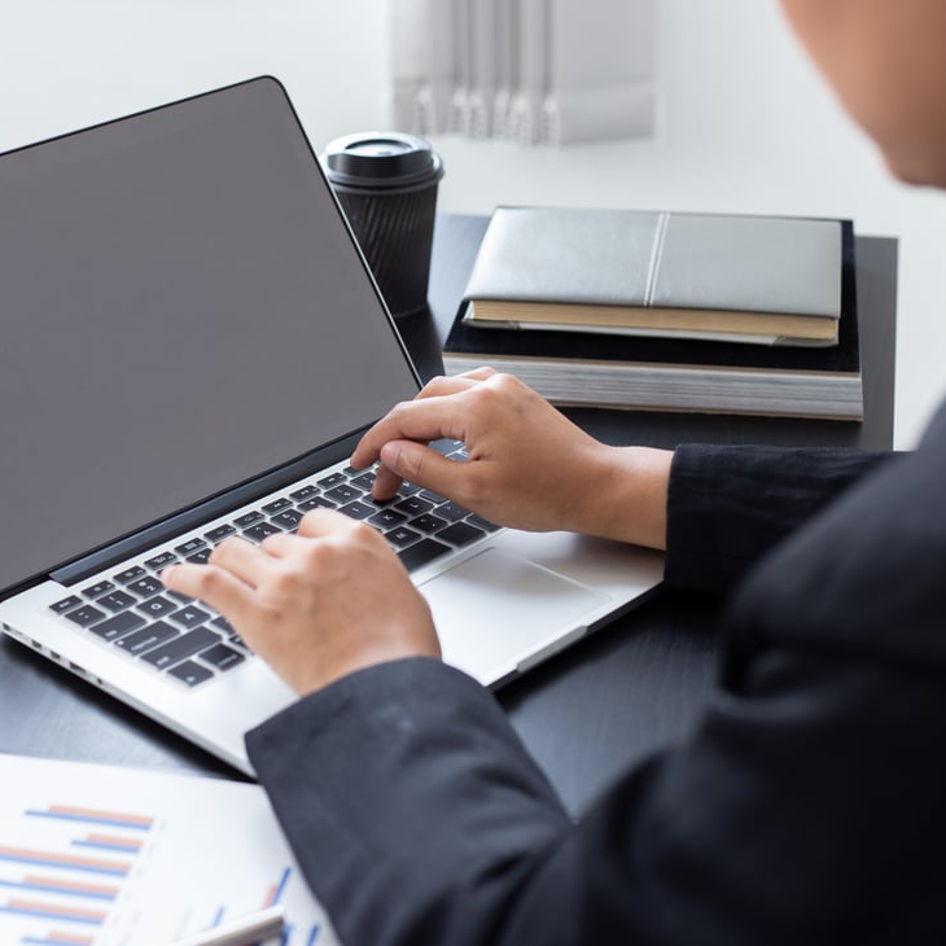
depth of the black coffee cup @ (389, 207) = 1.4 metres
nearer of the coffee cup lid @ (380, 161) and the laptop @ (170, 403) = the laptop
the black coffee cup @ (389, 207) measured length = 0.1 metres
measured distance the coffee cup lid @ (380, 161) to the laptop keyboard @ (205, 629) = 0.4 metres
measured depth of the laptop keyboard @ (205, 629) = 1.1 metres
max-extent winner the coffee cup lid @ (380, 161) vs the black notebook @ (678, 364) = the black notebook
